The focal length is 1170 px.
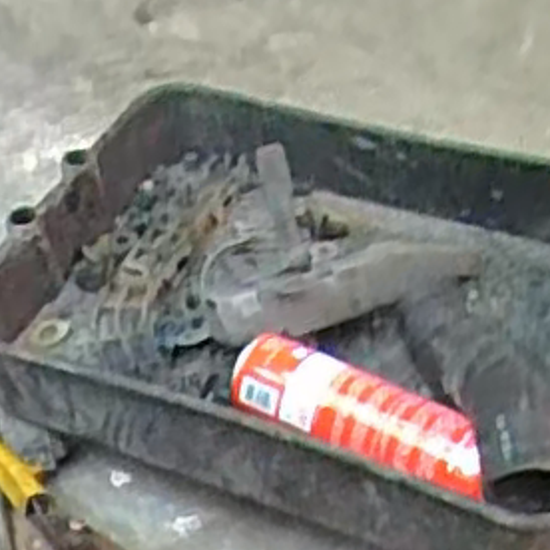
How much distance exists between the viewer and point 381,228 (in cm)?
84.8

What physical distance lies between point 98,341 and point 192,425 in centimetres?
11.5

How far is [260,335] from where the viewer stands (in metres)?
0.71

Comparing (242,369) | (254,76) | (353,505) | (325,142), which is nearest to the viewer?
(353,505)

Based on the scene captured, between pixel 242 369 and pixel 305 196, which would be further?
pixel 305 196

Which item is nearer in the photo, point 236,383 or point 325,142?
point 236,383

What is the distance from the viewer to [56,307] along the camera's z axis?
804 millimetres

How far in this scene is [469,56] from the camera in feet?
3.83

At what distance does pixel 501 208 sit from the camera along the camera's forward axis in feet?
2.81

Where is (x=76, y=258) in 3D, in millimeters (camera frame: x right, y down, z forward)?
(-140, -12, 820)

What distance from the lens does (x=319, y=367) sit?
2.248ft

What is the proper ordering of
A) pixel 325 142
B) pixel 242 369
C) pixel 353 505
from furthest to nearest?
pixel 325 142 > pixel 242 369 > pixel 353 505

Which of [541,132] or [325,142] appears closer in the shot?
[325,142]

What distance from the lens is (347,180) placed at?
86.4 cm

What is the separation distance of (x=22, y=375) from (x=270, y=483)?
0.16 meters

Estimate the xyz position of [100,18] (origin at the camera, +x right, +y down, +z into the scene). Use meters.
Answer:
(-0.195, -0.286, 1.298)

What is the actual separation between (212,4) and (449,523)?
0.81 meters

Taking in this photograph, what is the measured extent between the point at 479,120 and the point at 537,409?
1.662 feet

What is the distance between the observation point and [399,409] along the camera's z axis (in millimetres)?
658

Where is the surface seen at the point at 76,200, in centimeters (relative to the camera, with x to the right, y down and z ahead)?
(-14.1, -5.3, 82.7)

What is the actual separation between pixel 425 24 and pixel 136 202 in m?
0.47

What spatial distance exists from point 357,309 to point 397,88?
15.93 inches

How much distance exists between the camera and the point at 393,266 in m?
0.77
